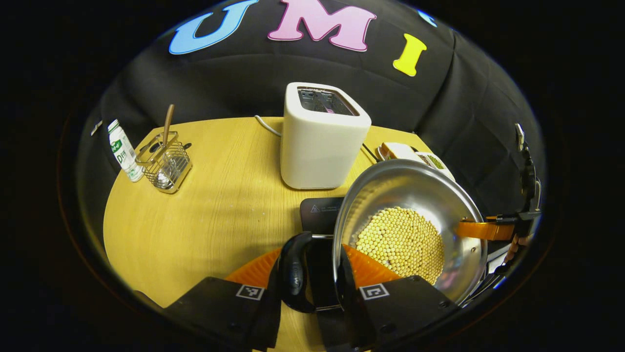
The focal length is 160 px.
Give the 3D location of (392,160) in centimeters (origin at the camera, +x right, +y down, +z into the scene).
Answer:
(10.1, -2.8, 19.1)

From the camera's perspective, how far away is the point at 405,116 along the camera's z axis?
0.699 m

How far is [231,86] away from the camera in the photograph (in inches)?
16.78

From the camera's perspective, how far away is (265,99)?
0.519 meters

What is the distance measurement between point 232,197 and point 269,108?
0.474 metres

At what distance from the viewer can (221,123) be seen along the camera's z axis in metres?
0.418

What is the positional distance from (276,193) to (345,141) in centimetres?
16.3

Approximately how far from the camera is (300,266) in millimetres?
98

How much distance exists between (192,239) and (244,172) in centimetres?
18.7

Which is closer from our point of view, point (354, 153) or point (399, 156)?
point (354, 153)

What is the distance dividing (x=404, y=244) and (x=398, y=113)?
770mm

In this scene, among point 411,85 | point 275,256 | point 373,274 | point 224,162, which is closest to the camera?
point 373,274

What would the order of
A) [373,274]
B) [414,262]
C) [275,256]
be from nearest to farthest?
1. [373,274]
2. [275,256]
3. [414,262]

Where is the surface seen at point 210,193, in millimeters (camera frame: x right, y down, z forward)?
(-201, 30, 252)

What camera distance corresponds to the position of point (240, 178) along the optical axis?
0.291 m

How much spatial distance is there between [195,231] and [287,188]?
198 millimetres

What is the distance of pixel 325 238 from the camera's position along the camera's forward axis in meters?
0.135

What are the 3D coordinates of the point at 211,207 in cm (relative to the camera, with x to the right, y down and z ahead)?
(-18.7, 5.7, 23.3)

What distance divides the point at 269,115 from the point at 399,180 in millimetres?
578

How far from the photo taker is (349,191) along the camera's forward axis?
0.143m

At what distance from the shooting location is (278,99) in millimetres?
536

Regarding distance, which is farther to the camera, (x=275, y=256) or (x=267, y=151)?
(x=267, y=151)
